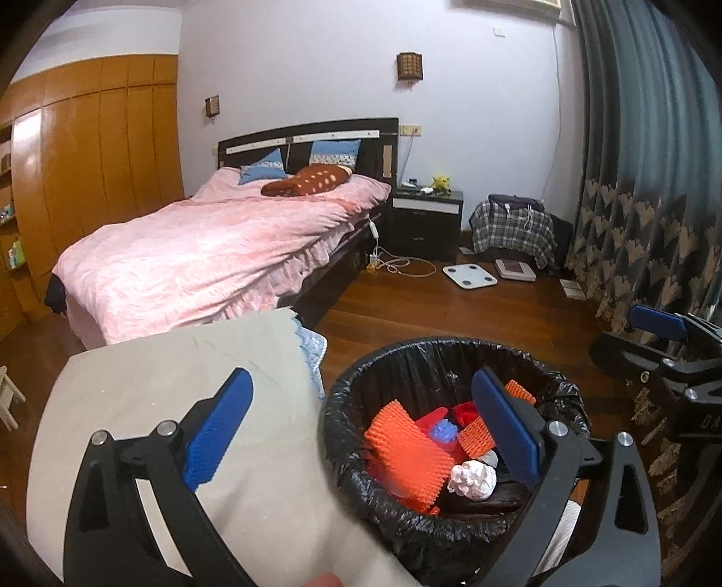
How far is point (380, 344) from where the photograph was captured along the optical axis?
3.938ft

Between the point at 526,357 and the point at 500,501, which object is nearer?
the point at 500,501

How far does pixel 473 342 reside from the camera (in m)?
0.429

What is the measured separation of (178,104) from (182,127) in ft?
1.223

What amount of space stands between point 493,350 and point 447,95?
2071 millimetres

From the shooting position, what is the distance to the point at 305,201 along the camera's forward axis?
142.4cm

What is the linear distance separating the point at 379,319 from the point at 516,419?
1.291 meters

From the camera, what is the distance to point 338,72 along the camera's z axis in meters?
1.779

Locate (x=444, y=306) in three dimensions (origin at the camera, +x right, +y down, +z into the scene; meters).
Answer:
(0.439, 0.056, 1.441)

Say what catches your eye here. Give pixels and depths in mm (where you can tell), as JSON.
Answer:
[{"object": "beige-covered table", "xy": [181, 389], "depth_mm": 341}, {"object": "dark nightstand", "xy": [427, 221], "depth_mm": 1821}, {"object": "black liner", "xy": [361, 407], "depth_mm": 366}, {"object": "curtain", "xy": [632, 203]}, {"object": "white scale", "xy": [469, 276], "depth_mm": 1715}, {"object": "plaid-covered bag", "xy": [515, 226], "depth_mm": 1701}]

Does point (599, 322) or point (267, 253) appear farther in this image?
point (599, 322)

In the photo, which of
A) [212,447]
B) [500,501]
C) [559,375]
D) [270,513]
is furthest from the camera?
[559,375]

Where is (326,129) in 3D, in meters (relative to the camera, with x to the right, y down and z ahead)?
(-0.303, -1.408, 2.041)

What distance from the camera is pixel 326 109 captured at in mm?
1988

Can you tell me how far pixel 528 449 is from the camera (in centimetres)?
6.3

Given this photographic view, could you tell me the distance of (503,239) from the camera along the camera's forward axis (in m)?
1.776

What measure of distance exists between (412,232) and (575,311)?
1.242 metres

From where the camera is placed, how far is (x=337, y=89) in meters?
1.865
